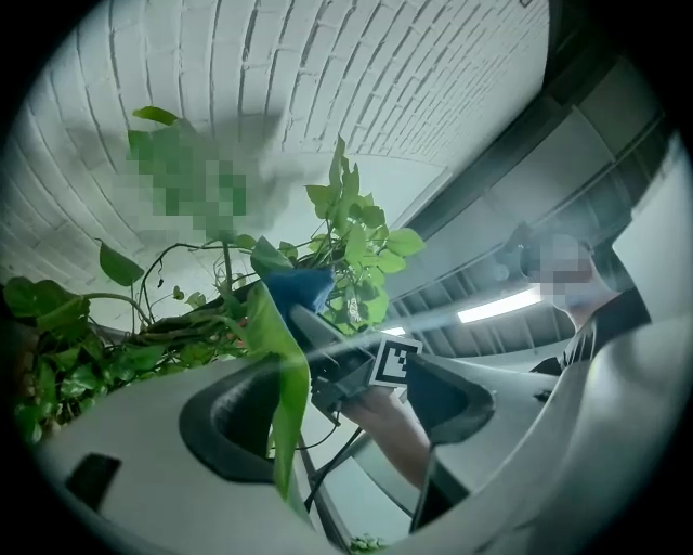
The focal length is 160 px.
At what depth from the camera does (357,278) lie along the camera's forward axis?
61.0 cm

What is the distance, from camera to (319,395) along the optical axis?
185 mm

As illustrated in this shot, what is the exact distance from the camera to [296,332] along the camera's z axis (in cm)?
20.8

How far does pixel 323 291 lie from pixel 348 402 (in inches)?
6.24

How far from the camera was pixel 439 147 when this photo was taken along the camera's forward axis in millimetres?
895

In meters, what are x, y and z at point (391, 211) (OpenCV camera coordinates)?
(0.445, -0.675, 1.584)

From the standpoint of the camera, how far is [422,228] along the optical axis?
248.0cm

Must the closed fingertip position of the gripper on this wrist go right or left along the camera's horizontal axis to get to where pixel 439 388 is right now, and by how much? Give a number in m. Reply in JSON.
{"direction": "right", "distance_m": 0.034}

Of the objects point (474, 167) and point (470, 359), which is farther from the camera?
point (470, 359)

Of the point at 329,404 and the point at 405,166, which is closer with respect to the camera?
the point at 329,404

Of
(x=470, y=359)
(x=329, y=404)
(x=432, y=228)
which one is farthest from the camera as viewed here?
(x=470, y=359)

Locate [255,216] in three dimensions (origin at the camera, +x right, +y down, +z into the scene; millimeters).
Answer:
(-382, -251, 593)

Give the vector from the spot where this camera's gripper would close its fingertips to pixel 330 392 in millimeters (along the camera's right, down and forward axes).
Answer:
(-30, 92, 70)

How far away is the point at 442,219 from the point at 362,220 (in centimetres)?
216.7

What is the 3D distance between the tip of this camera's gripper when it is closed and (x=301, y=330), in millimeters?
117

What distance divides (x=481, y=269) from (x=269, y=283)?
275.9cm

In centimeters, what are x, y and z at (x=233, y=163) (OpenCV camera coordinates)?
(-33.2, -33.1, 35.7)

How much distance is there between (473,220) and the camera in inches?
65.33

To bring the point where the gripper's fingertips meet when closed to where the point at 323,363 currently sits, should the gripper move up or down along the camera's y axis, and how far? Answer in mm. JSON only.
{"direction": "down", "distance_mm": 55}

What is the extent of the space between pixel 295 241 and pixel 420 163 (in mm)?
1044

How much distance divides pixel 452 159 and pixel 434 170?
0.239 metres

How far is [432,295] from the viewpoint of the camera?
9.859 ft

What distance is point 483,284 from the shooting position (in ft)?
6.866

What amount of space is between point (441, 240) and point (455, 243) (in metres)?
0.211

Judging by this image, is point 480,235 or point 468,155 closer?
point 468,155

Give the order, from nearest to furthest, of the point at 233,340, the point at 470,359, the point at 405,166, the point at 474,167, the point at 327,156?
the point at 233,340, the point at 327,156, the point at 405,166, the point at 474,167, the point at 470,359

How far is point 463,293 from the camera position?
2.439m
